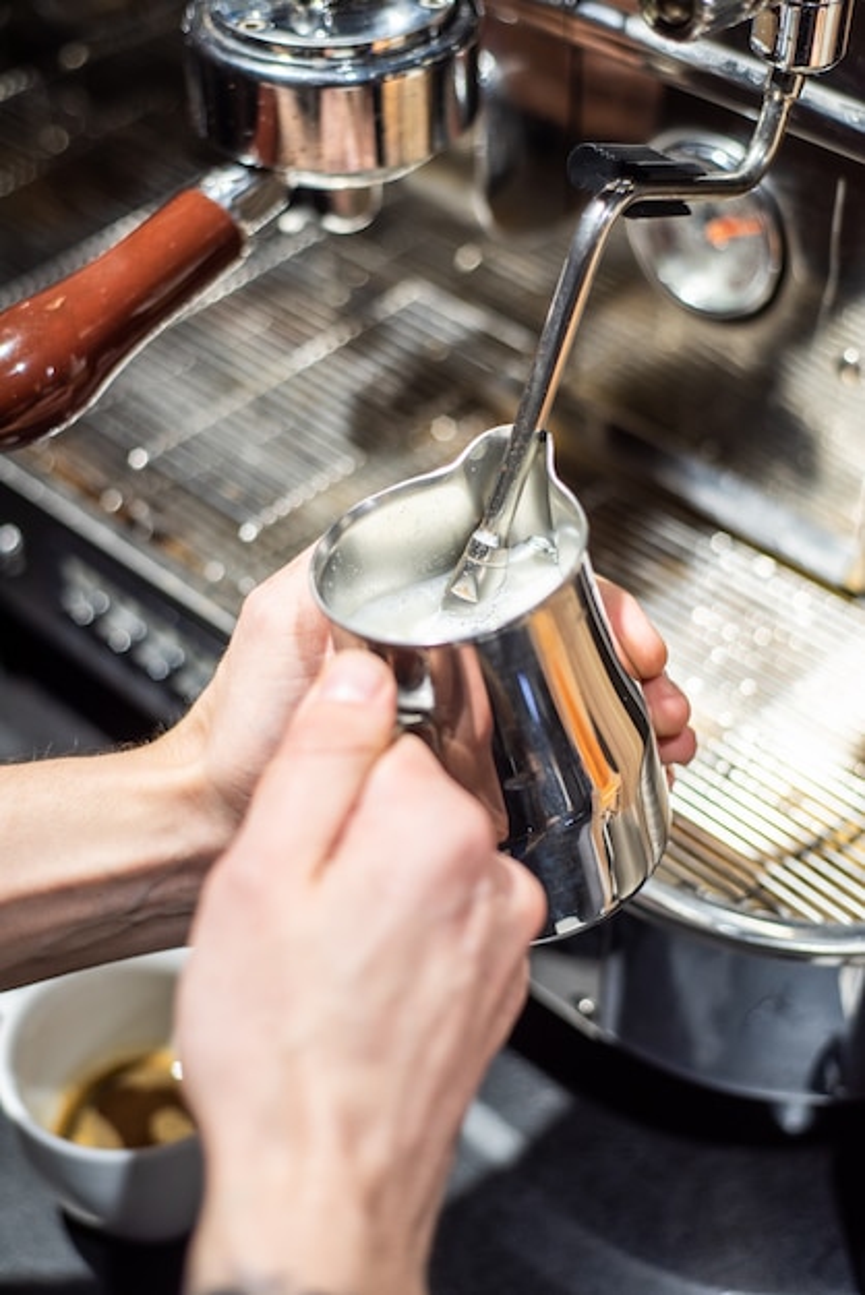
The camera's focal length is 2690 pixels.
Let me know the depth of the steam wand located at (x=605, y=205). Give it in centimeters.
71.1 centimeters

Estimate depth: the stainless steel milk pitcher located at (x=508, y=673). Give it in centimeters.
64.3 centimeters

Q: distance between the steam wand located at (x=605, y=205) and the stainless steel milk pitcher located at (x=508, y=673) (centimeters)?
14.3 centimeters

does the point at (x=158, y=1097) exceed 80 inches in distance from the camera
No

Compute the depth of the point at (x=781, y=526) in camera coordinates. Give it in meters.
0.981 meters

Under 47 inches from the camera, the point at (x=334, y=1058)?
Yes

